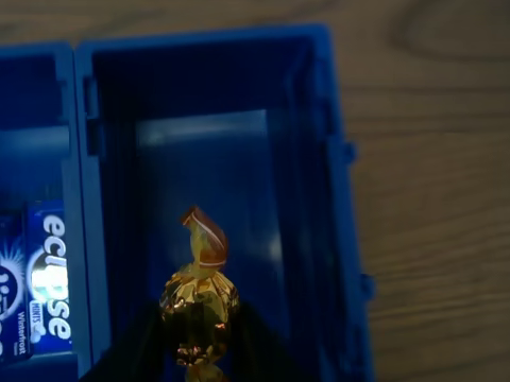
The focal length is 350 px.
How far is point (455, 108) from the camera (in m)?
0.231
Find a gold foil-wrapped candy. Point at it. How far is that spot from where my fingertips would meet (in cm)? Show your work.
Where the fingertips would meet: at (205, 301), depth ≈ 9.9 cm
Gold foil-wrapped candy: at (200, 297), depth ≈ 8.1 cm
Ahead = object depth - fingertip depth = 8.1 - 9.9 = -1.8 cm
Right of the fingertips ≈ -0.1 cm
Down from the fingertips ≈ -0.7 cm
Total distance = sqrt(ahead^2 + right^2 + down^2) = sqrt((-1.8)^2 + (-0.1)^2 + (-0.7)^2) = 1.9 cm
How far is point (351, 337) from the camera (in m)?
0.130
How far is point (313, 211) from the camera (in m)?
0.155
